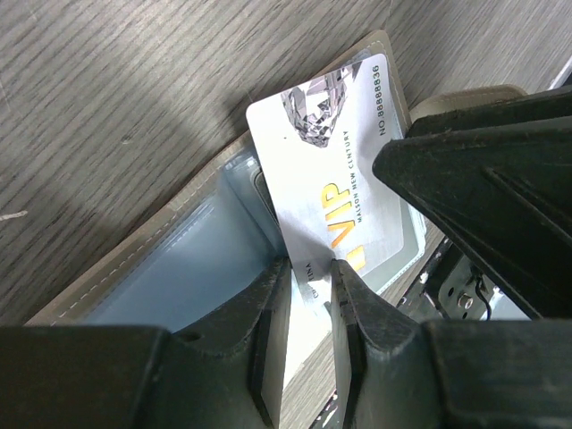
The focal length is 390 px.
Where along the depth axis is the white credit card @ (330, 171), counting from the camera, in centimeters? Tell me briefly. The distance between the lens and the white credit card @ (330, 171) is 13.8 centimeters.
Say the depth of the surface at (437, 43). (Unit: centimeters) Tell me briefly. The depth of the surface at (437, 43) is 16.5 centimeters.
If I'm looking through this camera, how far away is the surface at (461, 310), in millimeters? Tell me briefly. The surface at (461, 310) is at a depth of 249 millimeters.
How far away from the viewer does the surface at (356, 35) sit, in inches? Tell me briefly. The surface at (356, 35) has a depth from the camera of 5.4 inches.
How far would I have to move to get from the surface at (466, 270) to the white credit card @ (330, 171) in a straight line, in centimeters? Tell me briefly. From the surface at (466, 270) to the white credit card @ (330, 171) it is 14.6 centimeters.
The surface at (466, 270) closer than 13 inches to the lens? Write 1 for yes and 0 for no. 1
